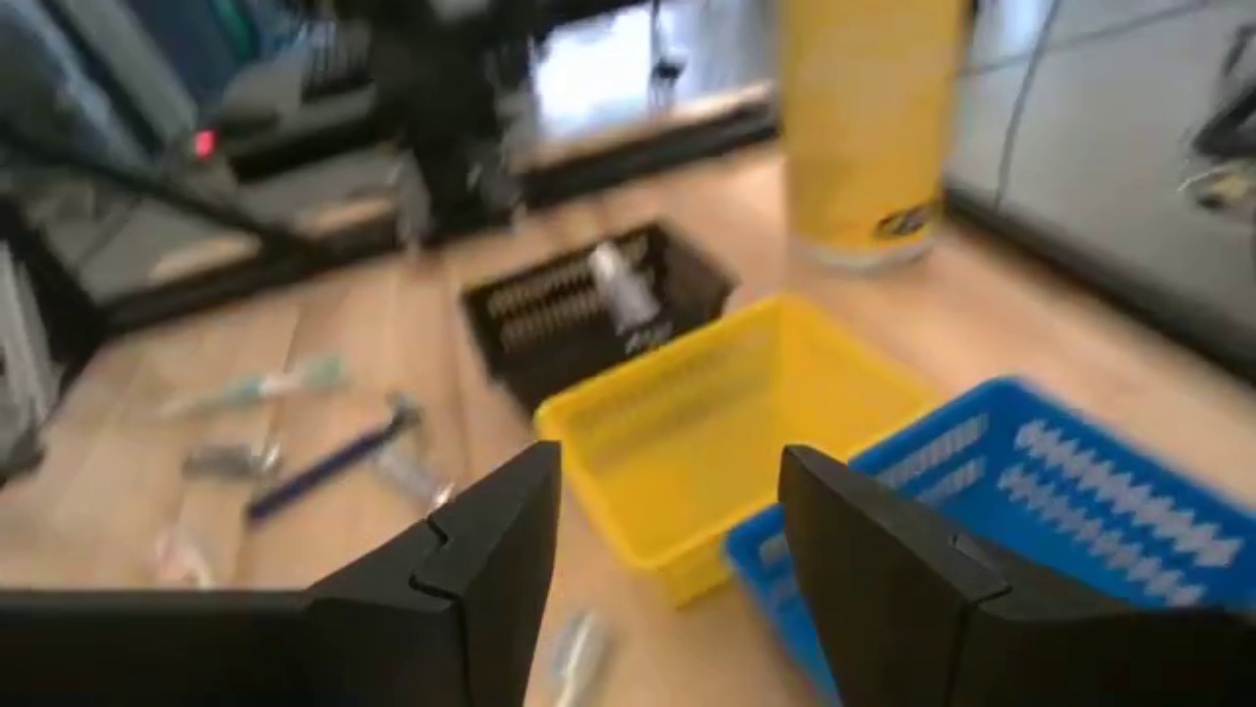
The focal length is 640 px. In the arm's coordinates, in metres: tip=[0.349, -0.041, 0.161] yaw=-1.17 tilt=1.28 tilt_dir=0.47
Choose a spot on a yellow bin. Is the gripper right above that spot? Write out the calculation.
Yellow bin: pixel (699, 425)
Spot straight below the gripper: below the picture
Error right in the picture ≈ -0.002 m
Error up in the picture ≈ 0.190 m
Picture right, in the arm's axes = (cos(yaw), sin(yaw)) = (cos(-1.17), sin(-1.17)) = (0.390, -0.921)
Picture up, in the arm's axes = (-sin(yaw), cos(yaw)) = (0.921, 0.390)
Move = error right × picture right + error up × picture up = -0.002 × (0.390, -0.921) + 0.190 × (0.921, 0.390) = (0.174, 0.076) m
Goal = tip + move = (0.349, -0.041) + (0.174, 0.076) = (0.523, 0.035) m
Distance to move = √(0.174² + 0.076²) = 0.190 m
Lined up (within 0.02 m)? 0.190 ≥ 0.02, so no
